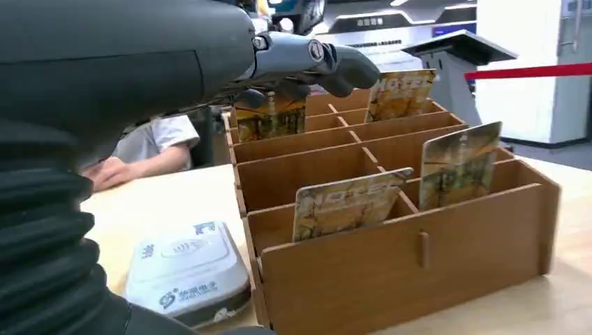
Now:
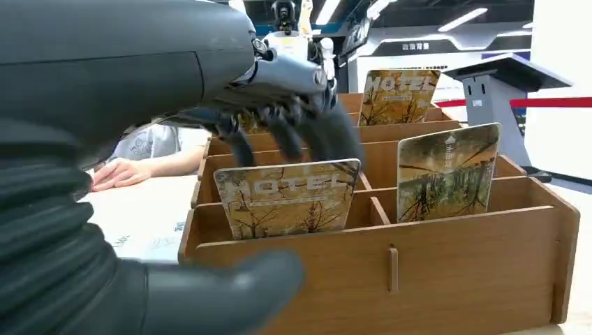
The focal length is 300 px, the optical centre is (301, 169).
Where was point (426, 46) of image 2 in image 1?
[380, 21]
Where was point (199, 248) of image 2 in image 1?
[265, 252]
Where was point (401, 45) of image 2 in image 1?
[356, 20]
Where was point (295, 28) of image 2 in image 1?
[253, 10]
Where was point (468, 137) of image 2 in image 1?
[476, 134]
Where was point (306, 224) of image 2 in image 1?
[355, 221]
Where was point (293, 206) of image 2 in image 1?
[351, 208]
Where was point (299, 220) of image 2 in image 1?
[351, 219]
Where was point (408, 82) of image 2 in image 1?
[410, 81]
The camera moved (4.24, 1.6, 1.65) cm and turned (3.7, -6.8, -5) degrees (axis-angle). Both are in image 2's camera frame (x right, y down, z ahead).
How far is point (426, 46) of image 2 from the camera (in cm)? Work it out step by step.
In image 1: (380, 21)
Lens distortion: small
Without the rotation = (380, 21) rotated by (-3.7, 6.8, 5) degrees = (429, 48)
Shift in x = 429 - 426 = 3 px, too small to triangulate
Depth: about 454.7 cm
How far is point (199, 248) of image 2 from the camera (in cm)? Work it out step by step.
In image 1: (265, 252)
Lens distortion: small
Without the rotation = (265, 252) rotated by (-3.7, 6.8, 5) degrees = (292, 270)
Shift in x = 292 - 199 = 93 px
Pixels from centre = 292 - 301 = -9 px
Depth = (focal length * move right - pixels from centre * move ahead) / shift = (300 * 4.24 - (-9) * 1.65) / 93 = (1272 - (-14.85)) / 93 = 1286.85 / 93 = 13.8 cm
